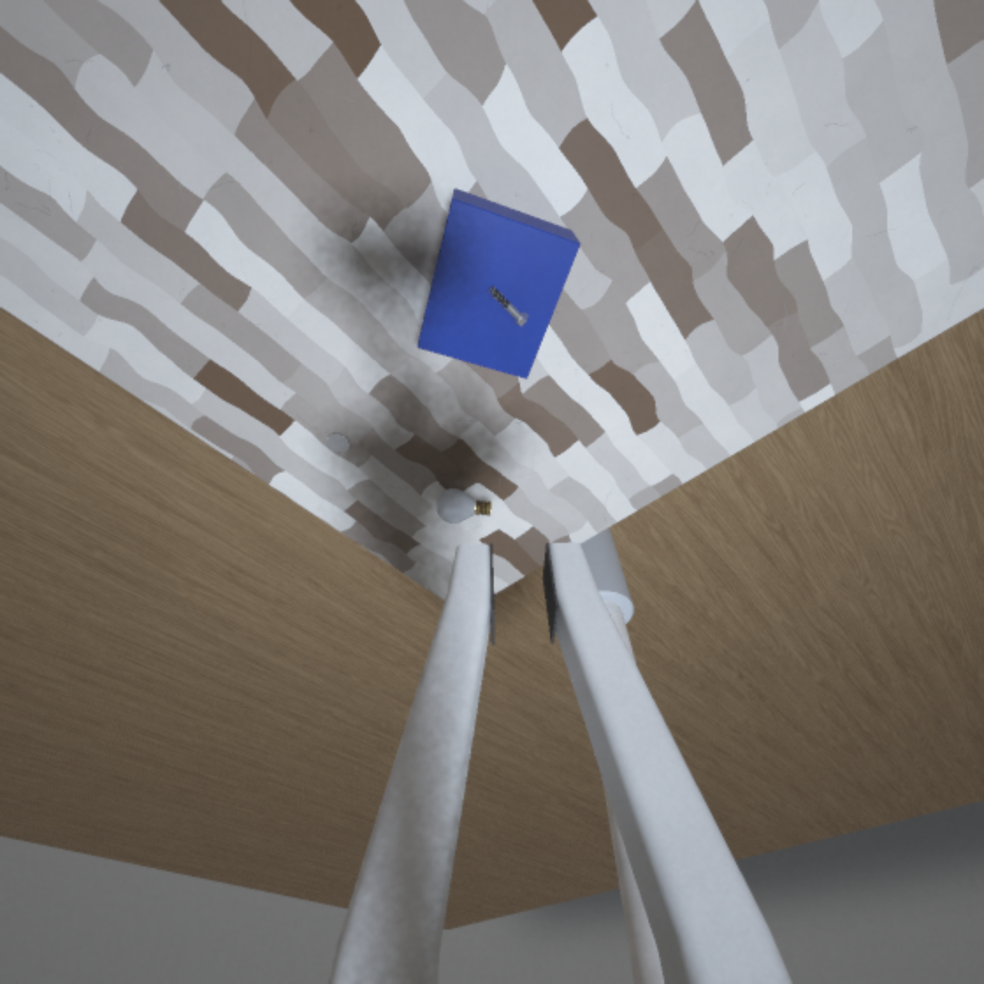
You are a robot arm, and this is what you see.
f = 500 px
gripper to the coin located at x=338, y=443: go left or go right?
=> Left
Which direction, left or right, aligns the end effector with the bulb located at x=461, y=506?
=> Left
Should the hand be moved left or right to match up with the spot at x=195, y=303?
=> Left
how far forward must the claw go to be level with the bulb located at x=461, y=506
Give it in centimeters.
=> ~28.4 centimetres
Right or left: which way to slide the gripper toward the spot at x=7, y=62?
=> Left
How far across, left or right, is the spot at x=665, y=301 from the jaws in centimeters?
=> 14.2 centimetres to the right
How far is it, along the gripper's heading, from the fingertips to the bolt located at x=508, y=306 in centimeters?
=> ~26.8 centimetres
Are the gripper and the bolt located at x=508, y=306 aligned to within 4.9 centimetres?
=> Yes
